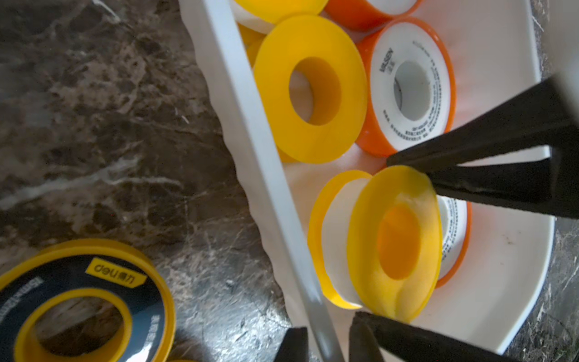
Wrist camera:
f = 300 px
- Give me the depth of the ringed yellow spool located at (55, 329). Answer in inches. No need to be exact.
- 5 inches
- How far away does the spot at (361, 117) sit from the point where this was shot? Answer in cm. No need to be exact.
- 14 centimeters
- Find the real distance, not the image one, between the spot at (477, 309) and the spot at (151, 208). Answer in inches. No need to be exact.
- 6 inches
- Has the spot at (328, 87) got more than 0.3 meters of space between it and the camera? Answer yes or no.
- no
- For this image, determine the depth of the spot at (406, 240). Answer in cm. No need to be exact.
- 12 centimeters
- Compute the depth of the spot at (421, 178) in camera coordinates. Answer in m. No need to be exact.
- 0.12 meters
